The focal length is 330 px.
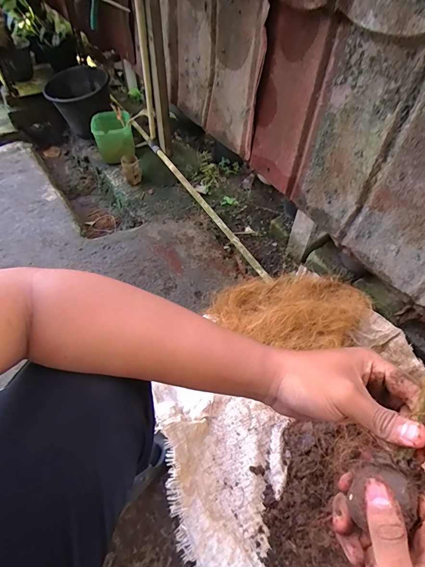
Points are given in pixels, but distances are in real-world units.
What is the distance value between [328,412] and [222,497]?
1.730ft

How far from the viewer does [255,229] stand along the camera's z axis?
113.2cm

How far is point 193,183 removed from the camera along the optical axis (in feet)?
4.023

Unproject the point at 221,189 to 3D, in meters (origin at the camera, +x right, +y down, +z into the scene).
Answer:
(0.033, -0.347, 1.222)

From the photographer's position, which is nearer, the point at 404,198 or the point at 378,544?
the point at 378,544

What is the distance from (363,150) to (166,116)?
2.382 ft

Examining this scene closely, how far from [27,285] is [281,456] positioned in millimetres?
643

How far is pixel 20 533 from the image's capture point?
13.30 inches

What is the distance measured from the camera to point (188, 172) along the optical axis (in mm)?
1236

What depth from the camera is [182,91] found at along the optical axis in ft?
3.410

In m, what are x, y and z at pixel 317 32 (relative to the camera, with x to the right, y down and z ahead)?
(0.198, -0.472, 0.618)

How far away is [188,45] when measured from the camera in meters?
0.940

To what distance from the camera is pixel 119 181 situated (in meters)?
1.281

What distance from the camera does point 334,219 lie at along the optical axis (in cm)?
74.6

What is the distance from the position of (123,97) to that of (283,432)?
1477mm

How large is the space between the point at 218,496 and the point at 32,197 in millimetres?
1148

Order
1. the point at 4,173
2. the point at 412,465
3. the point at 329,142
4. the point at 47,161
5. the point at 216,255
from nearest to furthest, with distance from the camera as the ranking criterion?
the point at 412,465 < the point at 329,142 < the point at 216,255 < the point at 4,173 < the point at 47,161

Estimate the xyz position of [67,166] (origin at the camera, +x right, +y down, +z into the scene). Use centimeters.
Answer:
(-65.3, -52.6, 147.7)

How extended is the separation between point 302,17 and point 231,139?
36.4cm

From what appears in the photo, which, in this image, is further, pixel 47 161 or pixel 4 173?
pixel 47 161

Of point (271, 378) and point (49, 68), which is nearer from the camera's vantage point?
point (271, 378)

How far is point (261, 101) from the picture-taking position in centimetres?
80.4

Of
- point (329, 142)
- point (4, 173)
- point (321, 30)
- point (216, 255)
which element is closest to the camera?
point (321, 30)
